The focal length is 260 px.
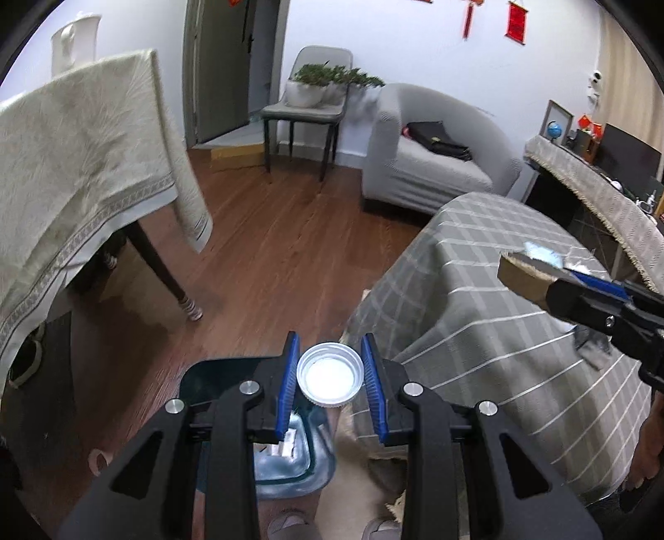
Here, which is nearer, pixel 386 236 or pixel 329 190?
pixel 386 236

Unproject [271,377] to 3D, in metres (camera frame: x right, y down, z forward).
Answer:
(-0.021, 0.038, 0.087)

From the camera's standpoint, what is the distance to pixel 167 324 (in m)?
0.682

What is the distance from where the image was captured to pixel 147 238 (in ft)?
1.561

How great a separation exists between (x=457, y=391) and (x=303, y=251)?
0.865 metres

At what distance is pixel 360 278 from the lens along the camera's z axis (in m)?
0.925

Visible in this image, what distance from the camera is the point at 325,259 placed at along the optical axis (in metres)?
0.971

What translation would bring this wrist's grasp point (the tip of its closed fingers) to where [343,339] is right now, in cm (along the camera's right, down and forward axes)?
(2.7, 8.9, 35.5)

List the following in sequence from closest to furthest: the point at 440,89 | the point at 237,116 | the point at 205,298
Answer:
1. the point at 205,298
2. the point at 440,89
3. the point at 237,116

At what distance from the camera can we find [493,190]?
956 mm

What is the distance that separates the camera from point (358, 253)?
1020 millimetres

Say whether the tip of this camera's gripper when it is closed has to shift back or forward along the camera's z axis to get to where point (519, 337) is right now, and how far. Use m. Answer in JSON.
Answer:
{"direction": "forward", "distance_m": 0.032}

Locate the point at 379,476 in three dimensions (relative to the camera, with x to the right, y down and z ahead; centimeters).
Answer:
(9.6, 39.0, 37.5)

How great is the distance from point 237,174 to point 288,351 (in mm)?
1563

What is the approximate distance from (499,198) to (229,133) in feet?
8.307

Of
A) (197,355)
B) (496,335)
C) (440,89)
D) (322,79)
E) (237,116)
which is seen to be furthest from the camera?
(237,116)

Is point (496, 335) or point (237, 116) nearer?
point (496, 335)

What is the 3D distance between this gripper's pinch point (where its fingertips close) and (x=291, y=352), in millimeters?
32

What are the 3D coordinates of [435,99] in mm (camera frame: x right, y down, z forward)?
(612, -1018, 1133)

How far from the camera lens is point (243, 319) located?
0.744 metres

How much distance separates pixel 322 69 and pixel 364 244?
2.986ft

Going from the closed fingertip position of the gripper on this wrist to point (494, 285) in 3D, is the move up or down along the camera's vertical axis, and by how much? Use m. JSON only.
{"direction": "up", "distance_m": 0.025}

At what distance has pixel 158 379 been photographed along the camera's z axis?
55.4 cm

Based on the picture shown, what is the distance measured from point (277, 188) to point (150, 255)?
0.942m

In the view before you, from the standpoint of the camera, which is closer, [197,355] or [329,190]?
[197,355]

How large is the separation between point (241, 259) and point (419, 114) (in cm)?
122.7

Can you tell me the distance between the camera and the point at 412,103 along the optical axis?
1.134 m
